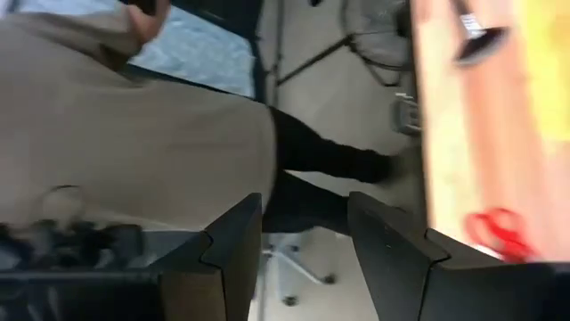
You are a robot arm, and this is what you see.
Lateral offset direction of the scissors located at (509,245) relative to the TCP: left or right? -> right
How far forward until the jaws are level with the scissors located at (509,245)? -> 198mm
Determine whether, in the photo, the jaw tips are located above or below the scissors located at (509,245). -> above
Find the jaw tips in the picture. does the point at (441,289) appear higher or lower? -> lower
